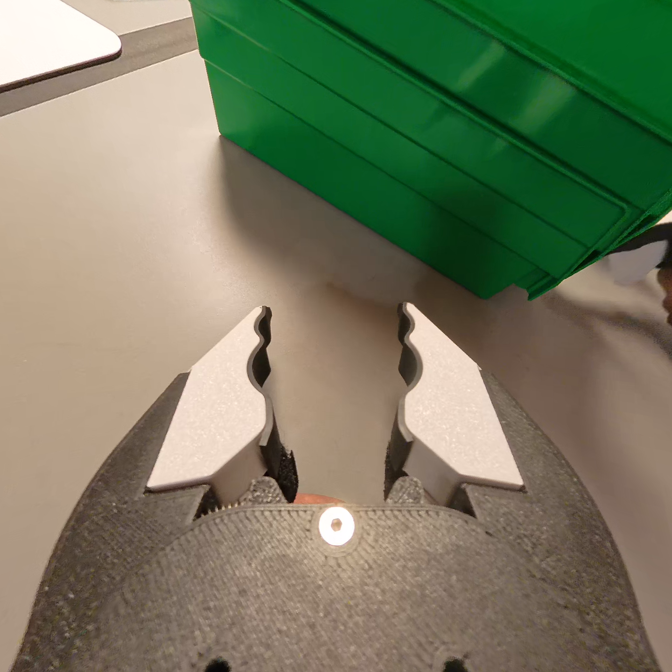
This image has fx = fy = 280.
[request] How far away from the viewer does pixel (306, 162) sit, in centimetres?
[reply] Maybe 21.4 cm.
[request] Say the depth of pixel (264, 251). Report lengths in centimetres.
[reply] 19.9 cm from the camera.
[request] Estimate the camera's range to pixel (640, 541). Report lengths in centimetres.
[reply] 17.4 cm or so.
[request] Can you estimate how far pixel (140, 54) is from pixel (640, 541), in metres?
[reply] roughly 0.541 m
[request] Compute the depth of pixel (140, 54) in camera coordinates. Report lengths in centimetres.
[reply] Roughly 26.0 cm.
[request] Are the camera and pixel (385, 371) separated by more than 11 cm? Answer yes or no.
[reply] yes
